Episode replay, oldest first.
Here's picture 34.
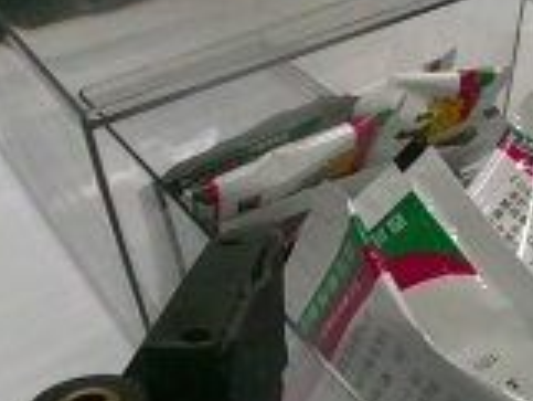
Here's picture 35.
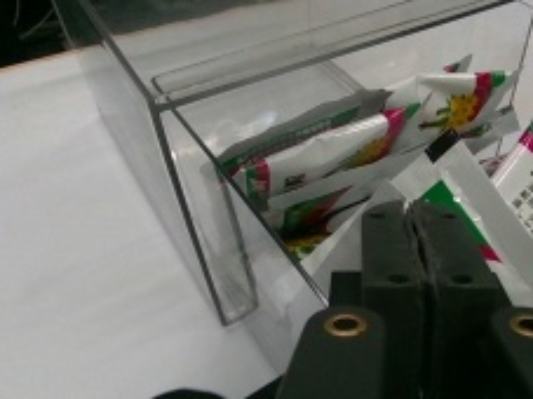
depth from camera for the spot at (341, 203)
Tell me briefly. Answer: Roughly 17.7 centimetres from the viewpoint.
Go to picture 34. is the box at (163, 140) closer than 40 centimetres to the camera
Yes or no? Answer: yes
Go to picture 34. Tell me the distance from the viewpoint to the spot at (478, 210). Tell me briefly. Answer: Close to 15.0 centimetres.
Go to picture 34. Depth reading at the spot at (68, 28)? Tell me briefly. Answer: Somewhere near 35.6 centimetres.
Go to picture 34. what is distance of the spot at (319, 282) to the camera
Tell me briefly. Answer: The spot at (319, 282) sits about 14.9 centimetres away.
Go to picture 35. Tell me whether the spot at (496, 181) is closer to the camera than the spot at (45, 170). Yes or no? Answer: yes
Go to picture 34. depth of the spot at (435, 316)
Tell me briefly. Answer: Close to 15.0 centimetres.
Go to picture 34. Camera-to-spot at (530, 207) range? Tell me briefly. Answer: I'd say 16.2 centimetres.
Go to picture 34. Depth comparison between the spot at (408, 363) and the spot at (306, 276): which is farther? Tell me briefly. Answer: That would be the spot at (306, 276).
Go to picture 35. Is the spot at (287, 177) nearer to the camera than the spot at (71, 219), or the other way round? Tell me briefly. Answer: The spot at (287, 177) is closer to the camera.
